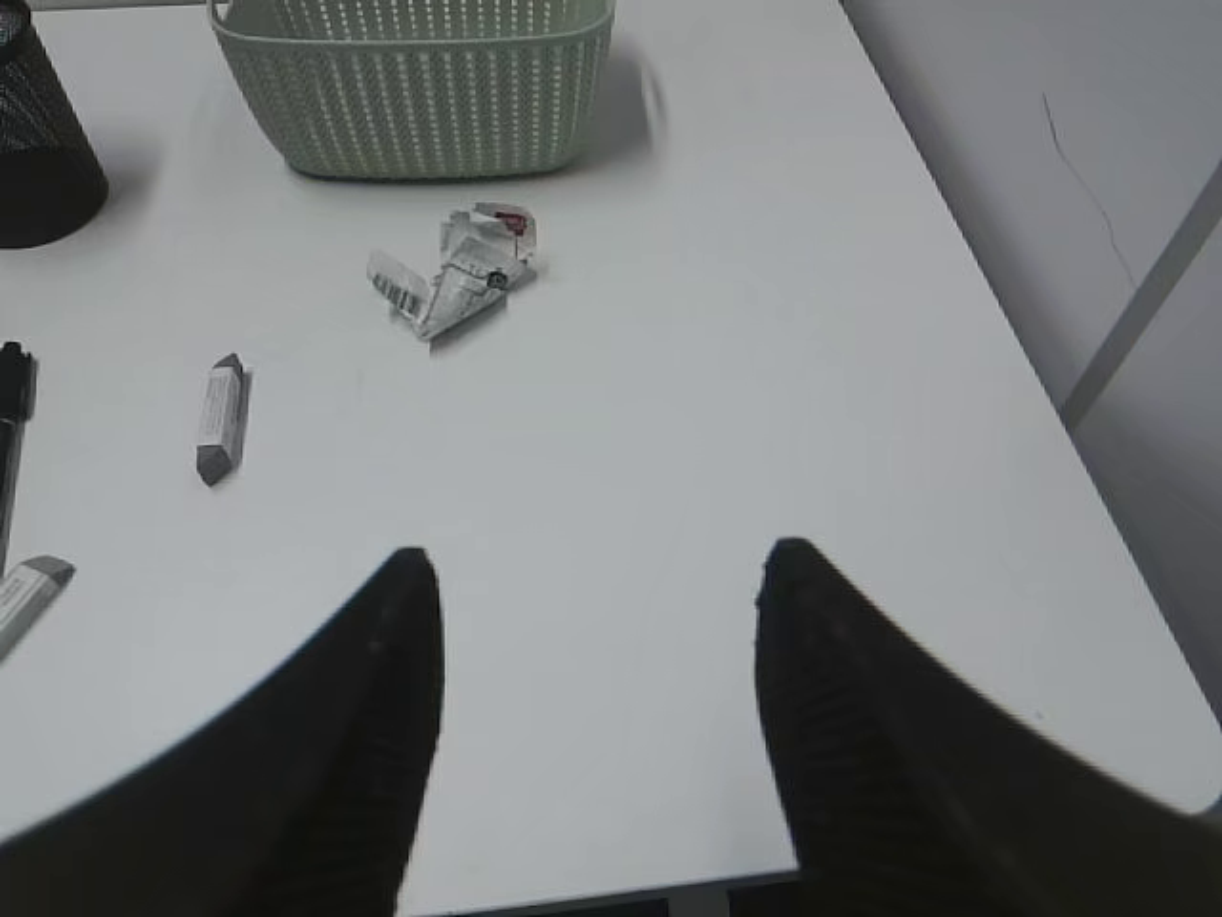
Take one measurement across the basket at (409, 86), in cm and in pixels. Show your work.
Actual size: about 17.7 cm
Edges: (241, 90), (598, 90)
Apparent size = 598 - 241 = 357 px
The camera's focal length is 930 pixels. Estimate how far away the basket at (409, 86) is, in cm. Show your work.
Distance from the camera = focal length * actual size / apparent size = 930 * 17.7 / 357 = 46.1 cm
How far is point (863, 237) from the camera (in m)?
0.49
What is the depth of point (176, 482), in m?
0.39
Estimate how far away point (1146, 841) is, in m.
0.06
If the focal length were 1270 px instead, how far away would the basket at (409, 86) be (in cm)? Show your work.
Distance from the camera = focal length * actual size / apparent size = 1270 * 17.7 / 357 = 63.0 cm
